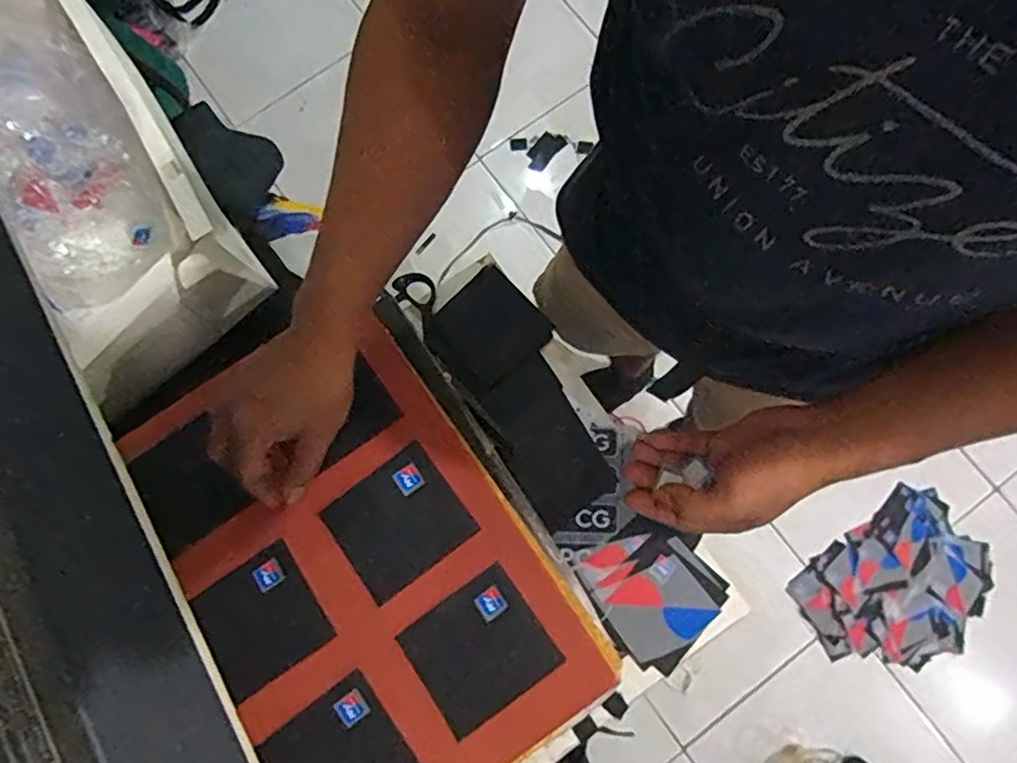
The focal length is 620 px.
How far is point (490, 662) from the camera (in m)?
0.475
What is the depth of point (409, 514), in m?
0.505
